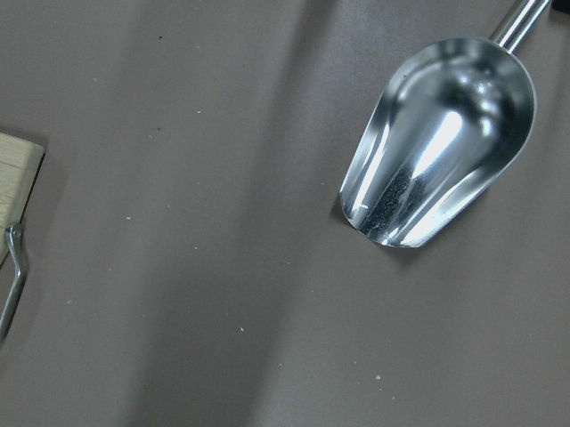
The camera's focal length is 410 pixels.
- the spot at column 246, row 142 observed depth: 315 millimetres
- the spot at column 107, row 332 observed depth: 303 millimetres
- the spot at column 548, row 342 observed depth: 295 millimetres
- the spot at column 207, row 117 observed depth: 318 millimetres
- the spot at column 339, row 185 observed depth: 311 millimetres
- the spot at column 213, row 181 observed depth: 313 millimetres
